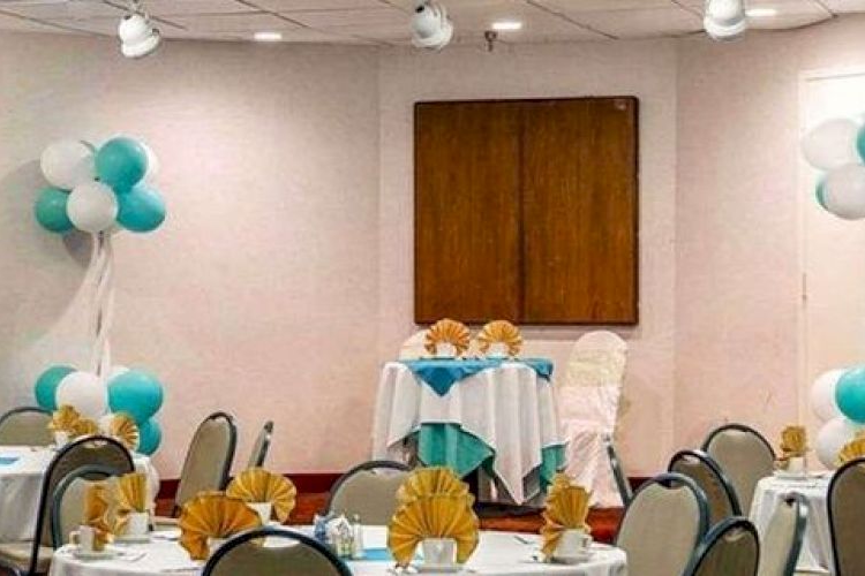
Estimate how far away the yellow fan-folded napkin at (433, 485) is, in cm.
656.6
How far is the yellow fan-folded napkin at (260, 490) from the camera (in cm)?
706.2
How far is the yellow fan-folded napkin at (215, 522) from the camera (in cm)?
649.2
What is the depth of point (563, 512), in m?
6.566
